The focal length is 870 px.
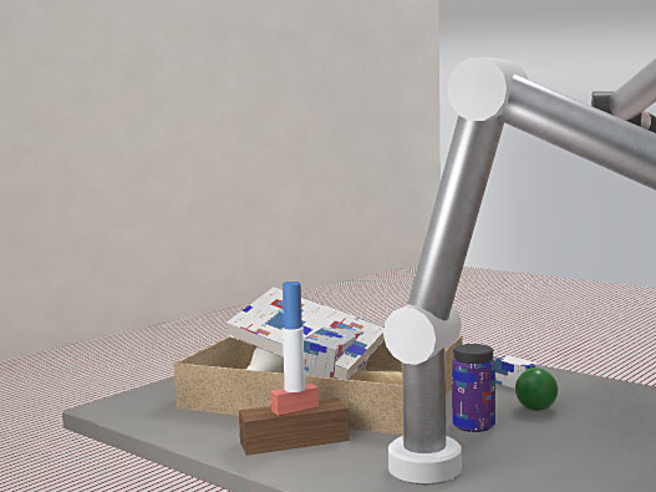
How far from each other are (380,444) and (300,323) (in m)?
0.208

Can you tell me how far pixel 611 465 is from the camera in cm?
114.3

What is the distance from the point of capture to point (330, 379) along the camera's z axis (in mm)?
1312

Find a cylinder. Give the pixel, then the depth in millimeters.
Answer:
[291, 304], 1227 millimeters

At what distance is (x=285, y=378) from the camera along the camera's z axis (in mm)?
1244

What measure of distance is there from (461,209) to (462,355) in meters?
0.303

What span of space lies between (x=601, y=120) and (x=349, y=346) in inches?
26.17

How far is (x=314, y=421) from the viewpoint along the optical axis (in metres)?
1.246

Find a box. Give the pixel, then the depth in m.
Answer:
(510, 370), 1.468 m

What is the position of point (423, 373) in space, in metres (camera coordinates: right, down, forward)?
(0.122, 0.161, 1.102)

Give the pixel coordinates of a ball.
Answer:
[537, 389]

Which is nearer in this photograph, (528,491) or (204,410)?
(528,491)

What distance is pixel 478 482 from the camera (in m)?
1.107

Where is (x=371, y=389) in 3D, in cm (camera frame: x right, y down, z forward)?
(6.5, 21.2, 128.7)

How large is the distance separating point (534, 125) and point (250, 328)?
0.685 meters

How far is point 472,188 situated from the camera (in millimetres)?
1035

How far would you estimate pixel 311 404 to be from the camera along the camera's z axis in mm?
1260

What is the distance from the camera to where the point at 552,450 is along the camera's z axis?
3.938ft
